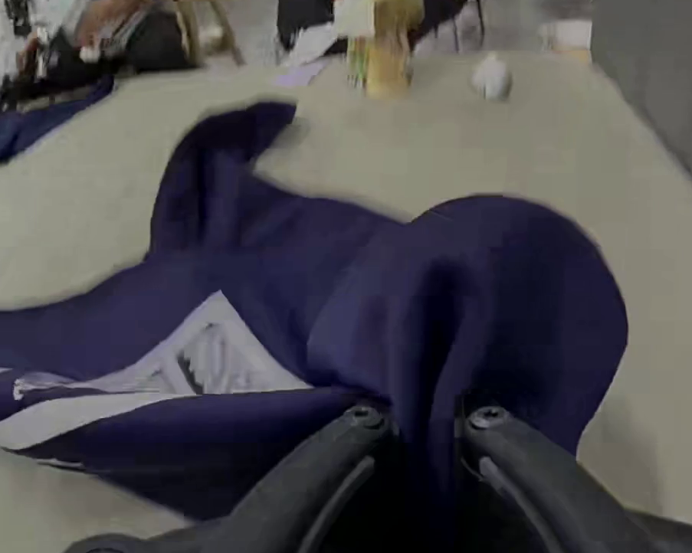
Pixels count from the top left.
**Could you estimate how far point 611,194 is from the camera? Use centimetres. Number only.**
40.3

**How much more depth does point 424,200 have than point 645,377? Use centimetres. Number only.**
19.2

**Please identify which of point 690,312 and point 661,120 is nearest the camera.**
point 690,312

